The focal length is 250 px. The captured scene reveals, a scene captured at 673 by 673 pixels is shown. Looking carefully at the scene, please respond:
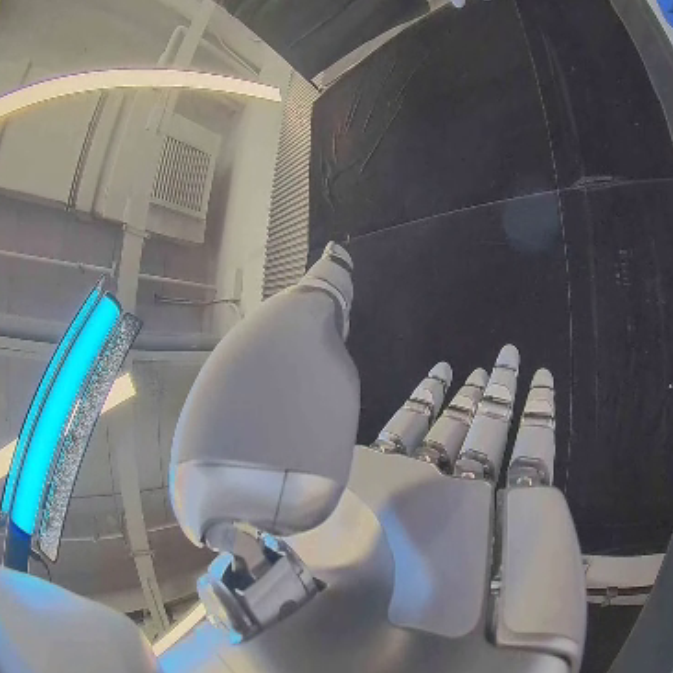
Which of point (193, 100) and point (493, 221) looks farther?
point (193, 100)

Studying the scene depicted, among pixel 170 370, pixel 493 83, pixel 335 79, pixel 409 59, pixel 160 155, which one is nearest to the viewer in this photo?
pixel 493 83

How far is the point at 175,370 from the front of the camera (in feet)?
5.993

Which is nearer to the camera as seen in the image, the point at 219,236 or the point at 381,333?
the point at 381,333

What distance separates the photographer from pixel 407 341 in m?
0.780

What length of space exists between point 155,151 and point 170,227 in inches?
19.24

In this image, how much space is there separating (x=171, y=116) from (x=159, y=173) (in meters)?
0.364

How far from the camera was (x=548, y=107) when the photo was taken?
0.388 metres

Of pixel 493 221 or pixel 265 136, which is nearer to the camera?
pixel 493 221

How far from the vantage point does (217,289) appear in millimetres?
2040

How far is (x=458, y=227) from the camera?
2.114 ft

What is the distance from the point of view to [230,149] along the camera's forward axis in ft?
6.095

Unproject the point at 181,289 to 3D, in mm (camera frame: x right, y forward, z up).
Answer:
(-1367, 1943, 299)

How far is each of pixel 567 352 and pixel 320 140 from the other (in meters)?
1.251

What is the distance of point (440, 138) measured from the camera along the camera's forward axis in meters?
0.657

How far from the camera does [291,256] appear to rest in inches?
53.83

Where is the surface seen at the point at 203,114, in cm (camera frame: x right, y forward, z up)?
(-116.7, 159.8, 144.0)

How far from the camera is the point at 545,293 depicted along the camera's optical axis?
0.472 meters

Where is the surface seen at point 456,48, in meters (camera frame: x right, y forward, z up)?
(0.405, 0.564, 0.808)

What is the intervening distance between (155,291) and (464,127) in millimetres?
2234

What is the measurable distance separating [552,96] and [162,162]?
7.453 ft

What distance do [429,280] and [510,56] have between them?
2.161 ft

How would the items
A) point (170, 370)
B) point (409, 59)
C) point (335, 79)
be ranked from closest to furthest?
point (409, 59)
point (335, 79)
point (170, 370)
